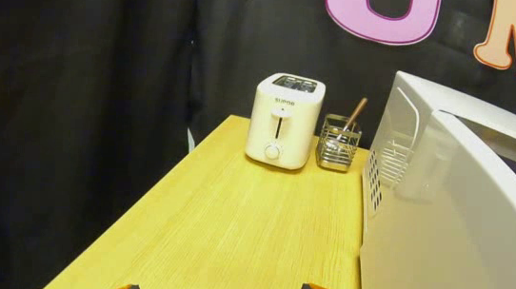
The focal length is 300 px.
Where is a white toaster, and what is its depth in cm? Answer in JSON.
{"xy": [287, 99], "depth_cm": 50.5}
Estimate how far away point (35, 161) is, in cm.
42.1
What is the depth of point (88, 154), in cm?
52.4
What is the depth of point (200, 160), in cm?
56.3
